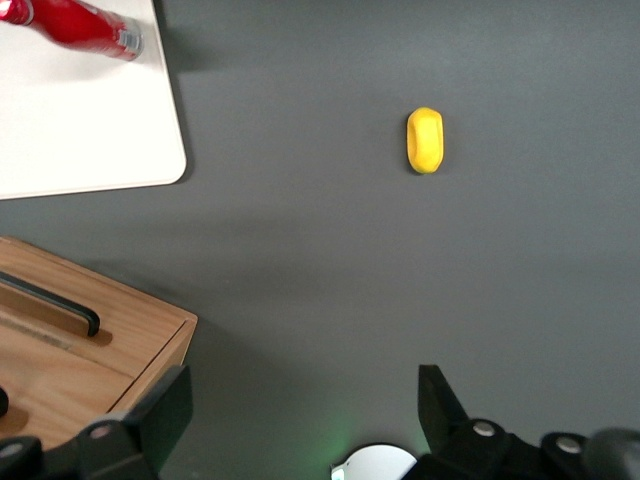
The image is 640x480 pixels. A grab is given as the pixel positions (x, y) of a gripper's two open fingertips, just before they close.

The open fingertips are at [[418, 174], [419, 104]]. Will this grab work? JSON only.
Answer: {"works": true}

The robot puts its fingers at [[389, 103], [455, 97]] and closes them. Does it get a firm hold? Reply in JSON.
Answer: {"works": false, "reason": "slips"}

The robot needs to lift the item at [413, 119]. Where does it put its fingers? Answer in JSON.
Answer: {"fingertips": [[399, 142], [447, 138]]}

